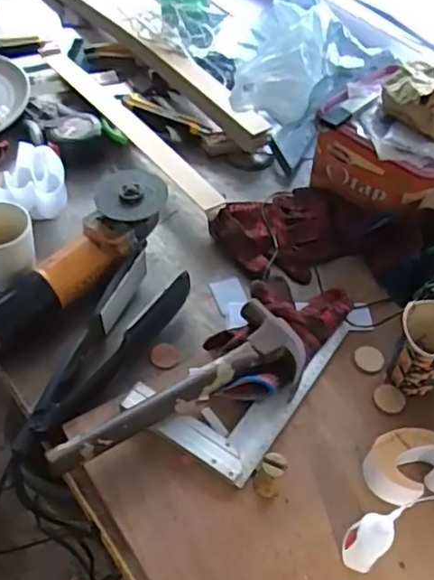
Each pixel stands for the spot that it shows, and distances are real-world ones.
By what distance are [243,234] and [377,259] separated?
17.5 centimetres

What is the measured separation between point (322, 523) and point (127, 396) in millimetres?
230

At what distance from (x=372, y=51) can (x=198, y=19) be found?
395 millimetres

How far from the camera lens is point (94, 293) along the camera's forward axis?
716mm

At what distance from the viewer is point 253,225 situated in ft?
2.744

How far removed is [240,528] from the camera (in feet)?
1.862

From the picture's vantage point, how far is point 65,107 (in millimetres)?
949

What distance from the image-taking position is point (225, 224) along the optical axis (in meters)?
0.819

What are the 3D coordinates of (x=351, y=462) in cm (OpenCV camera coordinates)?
(13.7, 17.7, 62.2)

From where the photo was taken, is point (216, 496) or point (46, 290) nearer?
point (216, 496)

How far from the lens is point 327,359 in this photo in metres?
0.701

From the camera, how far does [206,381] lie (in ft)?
2.065

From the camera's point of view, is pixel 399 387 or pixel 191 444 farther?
pixel 399 387

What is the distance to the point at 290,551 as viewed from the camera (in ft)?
1.837

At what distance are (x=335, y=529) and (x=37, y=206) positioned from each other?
510mm

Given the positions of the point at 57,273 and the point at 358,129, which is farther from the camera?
the point at 358,129

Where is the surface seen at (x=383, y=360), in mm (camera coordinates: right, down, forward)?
(189, 82, 701)

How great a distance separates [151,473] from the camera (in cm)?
59.2

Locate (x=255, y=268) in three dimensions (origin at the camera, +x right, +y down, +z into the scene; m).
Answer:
(0.049, -0.025, 0.790)

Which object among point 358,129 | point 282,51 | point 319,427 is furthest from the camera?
point 358,129

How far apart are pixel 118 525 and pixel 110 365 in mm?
174

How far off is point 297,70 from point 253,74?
56mm

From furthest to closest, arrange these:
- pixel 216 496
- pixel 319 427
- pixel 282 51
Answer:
pixel 282 51 > pixel 319 427 > pixel 216 496
